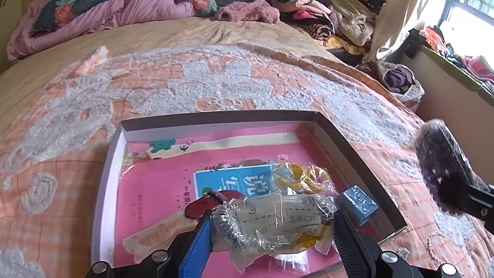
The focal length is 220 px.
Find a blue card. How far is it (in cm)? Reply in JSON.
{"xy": [253, 181], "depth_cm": 25.3}
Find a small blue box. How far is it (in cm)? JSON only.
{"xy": [355, 202], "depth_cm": 22.9}
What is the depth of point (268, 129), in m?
0.33
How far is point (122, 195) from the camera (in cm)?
19.7
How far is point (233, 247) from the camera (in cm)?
10.1
